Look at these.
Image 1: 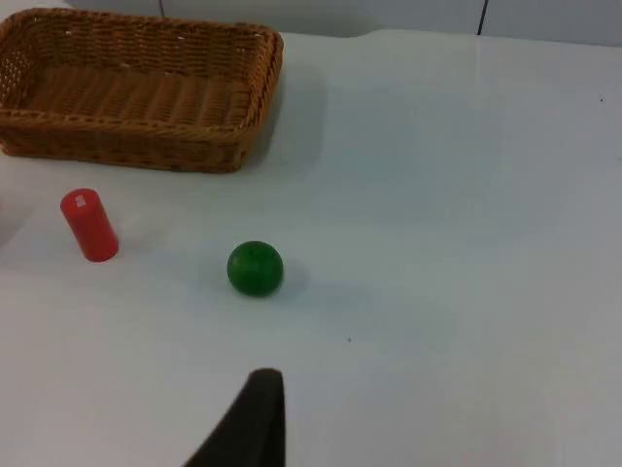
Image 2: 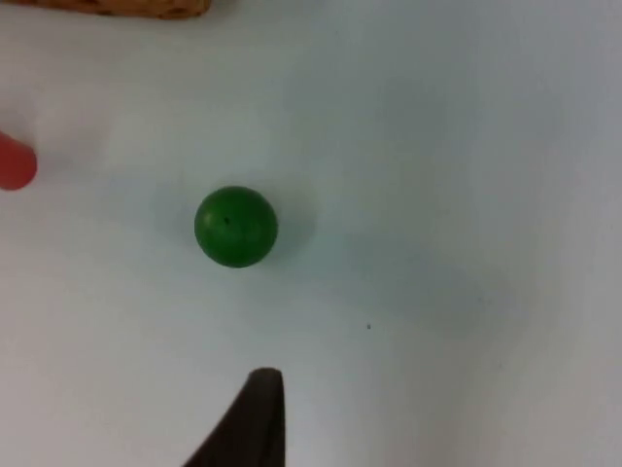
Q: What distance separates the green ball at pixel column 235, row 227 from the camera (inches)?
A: The green ball at pixel column 235, row 227 sits about 12.1 inches away.
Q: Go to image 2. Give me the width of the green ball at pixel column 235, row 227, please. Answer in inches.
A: I'd put it at 1.7 inches.
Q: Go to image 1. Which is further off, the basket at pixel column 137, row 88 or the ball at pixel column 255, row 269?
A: the basket
